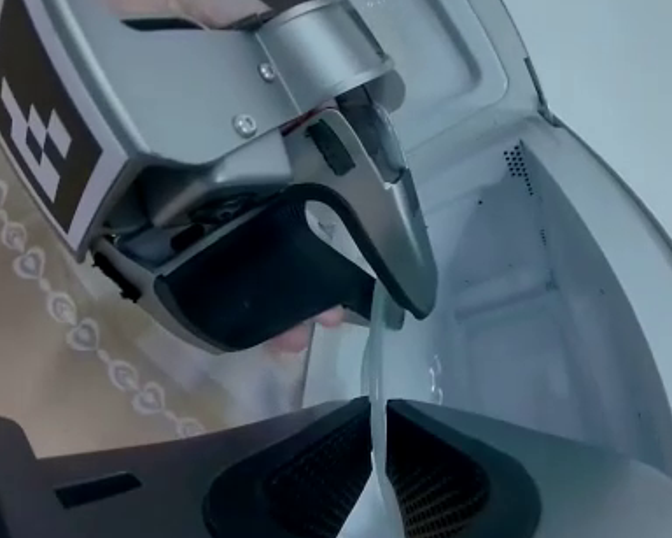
- Tell me how far into the scene point (398,295) sits, measured from the camera. [centimetres]
- roughly 12.7 cm
- Point (389,265) is how far from the camera, in centimetres?
- roughly 11.9 cm
- If I'm looking through this camera, how far away is point (333,412), in centimetres?
- roughly 7.6 cm
- Out of point (326,77) and point (504,86), which one is the farther away?
- point (504,86)
- Point (342,240) or point (545,149): which one is nearer the camera?
- point (545,149)
- Checking: how far is point (389,265) from point (398,295), in centimetres?
- roughly 1.8 cm
